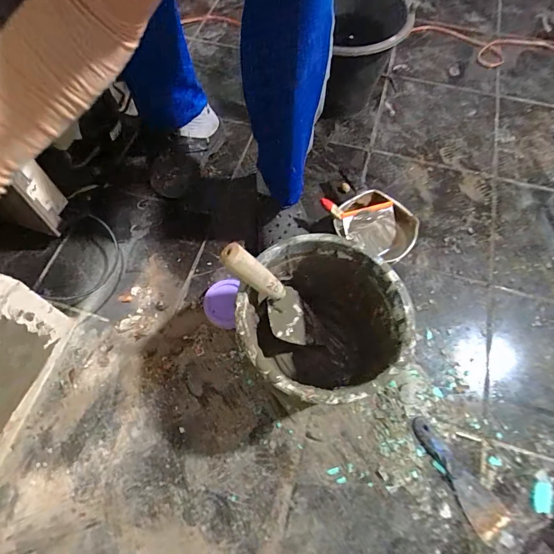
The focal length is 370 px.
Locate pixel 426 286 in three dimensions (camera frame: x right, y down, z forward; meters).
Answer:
(0.313, 0.019, 0.804)

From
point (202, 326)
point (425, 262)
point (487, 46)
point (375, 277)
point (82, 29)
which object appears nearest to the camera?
point (82, 29)

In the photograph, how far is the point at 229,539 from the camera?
0.60 metres

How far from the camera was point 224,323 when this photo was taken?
735mm

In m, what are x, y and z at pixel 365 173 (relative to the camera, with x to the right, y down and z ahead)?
(0.218, -0.255, 0.933)

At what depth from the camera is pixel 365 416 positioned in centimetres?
68.3

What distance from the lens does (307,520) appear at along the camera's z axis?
615mm

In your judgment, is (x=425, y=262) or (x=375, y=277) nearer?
(x=375, y=277)

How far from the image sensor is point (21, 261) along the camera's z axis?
0.77m

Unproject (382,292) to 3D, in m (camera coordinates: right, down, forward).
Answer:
(0.166, 0.025, 0.602)

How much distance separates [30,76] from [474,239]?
2.862 ft

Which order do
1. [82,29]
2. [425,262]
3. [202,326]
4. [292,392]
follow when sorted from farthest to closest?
[425,262] > [202,326] > [292,392] > [82,29]

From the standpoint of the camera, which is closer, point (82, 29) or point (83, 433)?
point (82, 29)

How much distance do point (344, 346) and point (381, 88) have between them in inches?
29.73

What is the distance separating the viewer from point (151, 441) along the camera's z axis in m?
0.66

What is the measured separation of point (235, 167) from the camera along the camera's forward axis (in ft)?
3.07

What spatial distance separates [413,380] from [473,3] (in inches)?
49.81

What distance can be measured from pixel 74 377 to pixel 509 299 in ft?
2.90

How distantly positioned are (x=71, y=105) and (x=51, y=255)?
0.56 metres

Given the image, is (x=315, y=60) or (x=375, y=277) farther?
(x=375, y=277)

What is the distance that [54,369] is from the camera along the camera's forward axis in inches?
27.71

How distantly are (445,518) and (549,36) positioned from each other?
4.615 feet

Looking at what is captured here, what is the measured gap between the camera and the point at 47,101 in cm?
32.0
